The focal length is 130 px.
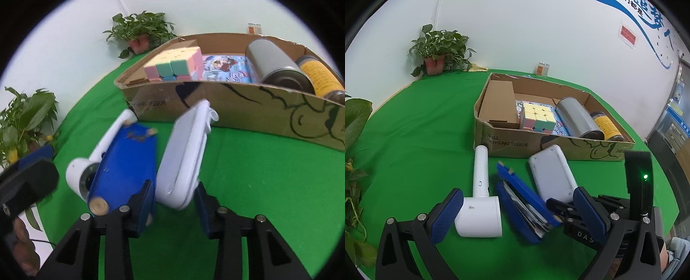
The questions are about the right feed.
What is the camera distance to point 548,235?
17.2 centimetres

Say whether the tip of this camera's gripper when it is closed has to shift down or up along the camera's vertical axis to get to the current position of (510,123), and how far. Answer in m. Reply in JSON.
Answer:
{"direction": "up", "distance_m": 0.081}

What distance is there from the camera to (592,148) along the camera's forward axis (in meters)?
0.269

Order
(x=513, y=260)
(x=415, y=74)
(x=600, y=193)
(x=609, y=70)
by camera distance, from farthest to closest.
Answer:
(x=609, y=70) → (x=415, y=74) → (x=600, y=193) → (x=513, y=260)

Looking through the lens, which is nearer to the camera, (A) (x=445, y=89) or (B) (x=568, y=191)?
(B) (x=568, y=191)

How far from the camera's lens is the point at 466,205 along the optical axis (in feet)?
0.461

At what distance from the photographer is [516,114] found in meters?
0.273

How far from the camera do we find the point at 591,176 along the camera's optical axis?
0.271 metres

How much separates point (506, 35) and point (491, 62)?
9.75 inches

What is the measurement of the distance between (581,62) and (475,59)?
863mm

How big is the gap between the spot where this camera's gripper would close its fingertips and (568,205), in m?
0.077

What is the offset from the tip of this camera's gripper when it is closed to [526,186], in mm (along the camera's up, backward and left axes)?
(-20, -56, -13)

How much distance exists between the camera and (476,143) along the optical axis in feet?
0.854

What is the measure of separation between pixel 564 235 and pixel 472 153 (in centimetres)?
23.5

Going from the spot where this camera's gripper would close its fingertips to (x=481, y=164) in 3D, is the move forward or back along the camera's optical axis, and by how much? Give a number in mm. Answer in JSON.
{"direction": "forward", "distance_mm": 79}

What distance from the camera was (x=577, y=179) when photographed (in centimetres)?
25.9

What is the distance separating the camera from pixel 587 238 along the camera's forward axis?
91mm

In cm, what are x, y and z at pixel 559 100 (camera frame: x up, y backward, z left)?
(21.7, -54.3, -18.7)

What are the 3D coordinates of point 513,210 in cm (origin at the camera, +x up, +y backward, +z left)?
(-8.9, -17.4, 0.5)

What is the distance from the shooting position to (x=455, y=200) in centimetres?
9.3

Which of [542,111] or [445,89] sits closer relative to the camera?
[542,111]

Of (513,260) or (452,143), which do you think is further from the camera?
(452,143)

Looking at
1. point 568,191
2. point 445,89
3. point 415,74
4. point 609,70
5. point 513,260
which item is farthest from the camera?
point 609,70

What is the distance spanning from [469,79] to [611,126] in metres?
0.698

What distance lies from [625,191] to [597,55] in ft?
3.789

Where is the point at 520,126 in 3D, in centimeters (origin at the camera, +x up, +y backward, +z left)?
(4.0, -23.9, -0.5)

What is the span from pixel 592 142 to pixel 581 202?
20.6 centimetres
